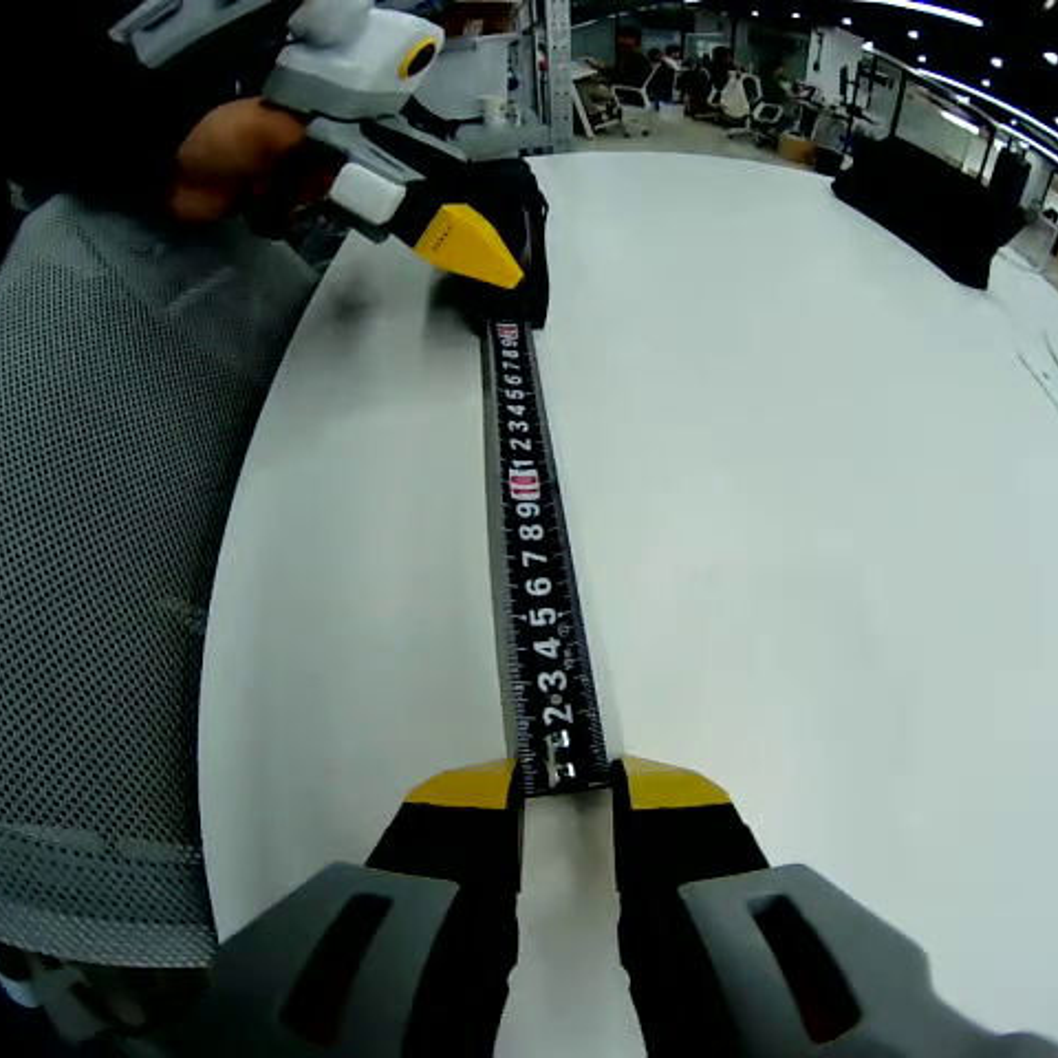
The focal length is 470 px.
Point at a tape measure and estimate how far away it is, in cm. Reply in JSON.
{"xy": [547, 682], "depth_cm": 12.8}
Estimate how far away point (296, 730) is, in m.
0.133
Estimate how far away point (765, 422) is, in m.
0.188
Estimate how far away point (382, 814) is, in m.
0.120
